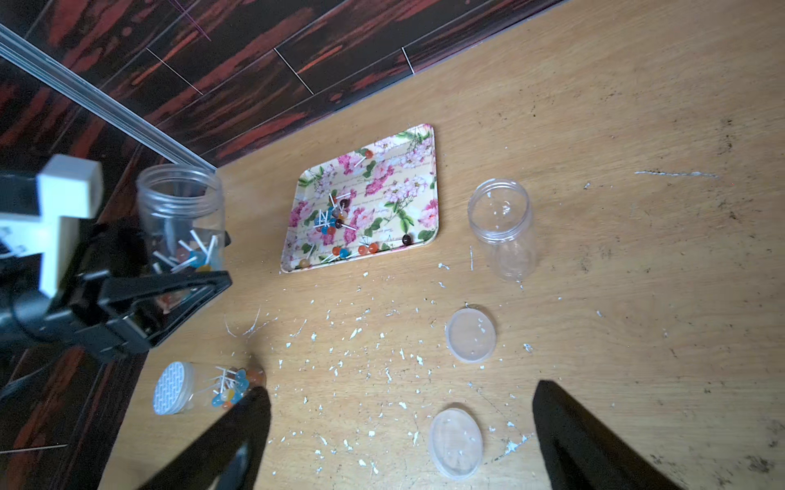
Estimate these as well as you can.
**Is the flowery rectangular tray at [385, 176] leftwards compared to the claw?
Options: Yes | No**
Yes

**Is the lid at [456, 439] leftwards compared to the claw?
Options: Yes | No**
No

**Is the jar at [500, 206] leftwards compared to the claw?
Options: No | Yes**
No

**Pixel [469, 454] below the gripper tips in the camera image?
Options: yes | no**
yes

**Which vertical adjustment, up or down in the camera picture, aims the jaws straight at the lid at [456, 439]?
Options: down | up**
down

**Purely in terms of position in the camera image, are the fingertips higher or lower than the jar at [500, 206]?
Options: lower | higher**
lower

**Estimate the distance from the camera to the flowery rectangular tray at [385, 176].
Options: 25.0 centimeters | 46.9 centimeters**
46.9 centimeters

